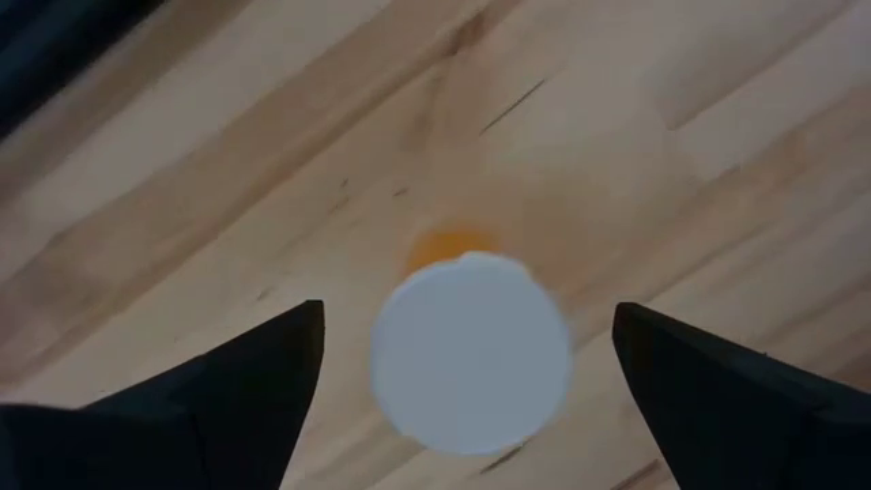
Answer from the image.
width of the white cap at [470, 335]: 4.3 centimetres
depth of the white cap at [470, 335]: 9.3 centimetres
